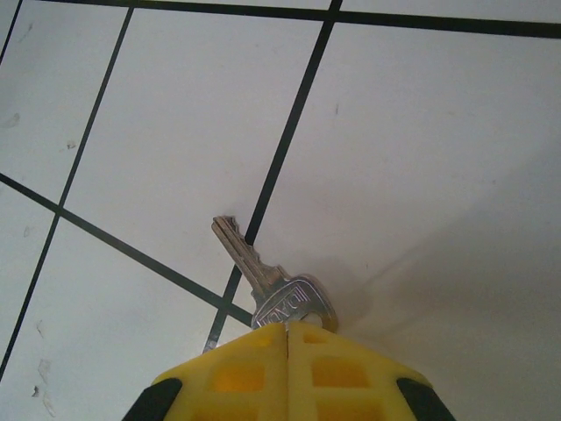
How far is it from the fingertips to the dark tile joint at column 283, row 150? roughly 5.8 centimetres
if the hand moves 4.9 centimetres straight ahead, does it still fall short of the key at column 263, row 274 No.
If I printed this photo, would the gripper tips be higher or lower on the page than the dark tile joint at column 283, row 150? Lower.
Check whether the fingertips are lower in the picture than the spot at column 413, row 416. No.
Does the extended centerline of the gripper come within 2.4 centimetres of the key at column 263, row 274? Yes.
